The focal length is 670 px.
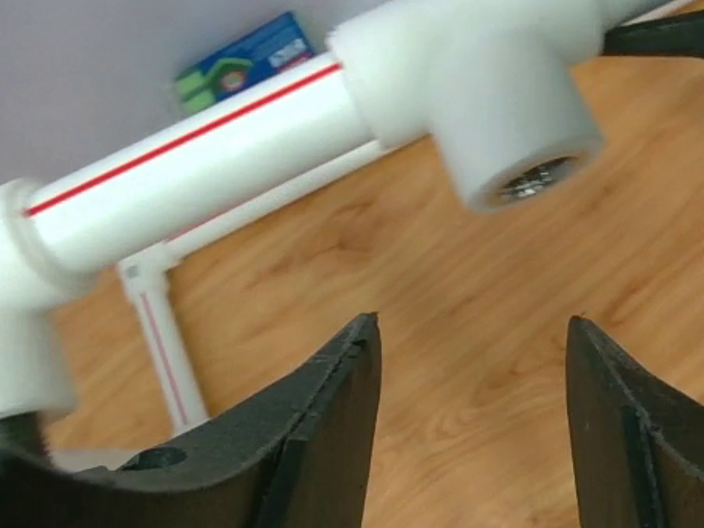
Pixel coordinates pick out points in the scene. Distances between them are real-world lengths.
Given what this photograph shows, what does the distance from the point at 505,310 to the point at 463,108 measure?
1.297 ft

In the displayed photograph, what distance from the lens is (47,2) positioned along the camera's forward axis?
500 millimetres

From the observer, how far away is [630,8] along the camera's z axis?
15.7 cm

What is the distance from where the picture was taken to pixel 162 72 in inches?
23.19

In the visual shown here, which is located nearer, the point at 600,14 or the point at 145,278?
the point at 600,14

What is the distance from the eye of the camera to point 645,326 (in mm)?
492

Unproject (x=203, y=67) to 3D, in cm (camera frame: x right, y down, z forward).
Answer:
(-12.0, -16.3, 58.7)

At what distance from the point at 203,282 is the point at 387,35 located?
481 millimetres

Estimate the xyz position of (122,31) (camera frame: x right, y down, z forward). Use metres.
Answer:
(-0.170, -0.176, 0.543)

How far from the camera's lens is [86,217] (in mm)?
177

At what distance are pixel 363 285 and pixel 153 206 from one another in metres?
0.402

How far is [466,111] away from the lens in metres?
0.154

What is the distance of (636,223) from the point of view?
0.515 meters

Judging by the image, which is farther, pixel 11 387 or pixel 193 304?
pixel 193 304

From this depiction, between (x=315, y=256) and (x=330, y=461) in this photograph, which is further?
(x=315, y=256)

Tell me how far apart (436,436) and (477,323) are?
94mm

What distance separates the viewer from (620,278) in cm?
50.8

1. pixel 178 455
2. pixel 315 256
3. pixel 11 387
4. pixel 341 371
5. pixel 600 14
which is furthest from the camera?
pixel 315 256

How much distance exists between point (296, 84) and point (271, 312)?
433 mm

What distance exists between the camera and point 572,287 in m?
0.518

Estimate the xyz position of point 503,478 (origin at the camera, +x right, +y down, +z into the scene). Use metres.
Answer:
(0.114, 0.162, 0.497)

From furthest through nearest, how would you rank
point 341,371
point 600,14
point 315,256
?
1. point 315,256
2. point 600,14
3. point 341,371
